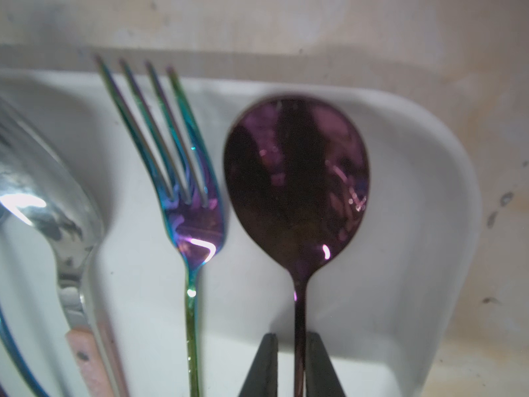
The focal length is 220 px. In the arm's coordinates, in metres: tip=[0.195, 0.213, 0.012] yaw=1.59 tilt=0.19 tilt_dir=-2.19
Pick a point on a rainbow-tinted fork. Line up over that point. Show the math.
Rainbow-tinted fork: at (186, 192)
Going straight down, the gripper lands at: (296, 329)
Error right in the image ≈ -0.034 m
Error up in the image ≈ 0.058 m
Image right, in the arm's axes = (cos(yaw), sin(yaw)) = (cos(1.59), sin(1.59)) = (-0.019, 1.000)
Image up, in the arm's axes = (-sin(yaw), cos(yaw)) = (-1.000, -0.019)
Move = error right × image right + error up × image up = -0.034 × (-0.019, 1.000) + 0.058 × (-1.000, -0.019) = (-0.057, -0.035) m
Target = tip + move = (0.195, 0.213) + (-0.057, -0.035) = (0.138, 0.178) m
Length of the move = √((-0.057)² + (-0.035)²) = 0.067 m
Lined up to begin with (within 0.02 m)? 0.067 ≥ 0.02, so no
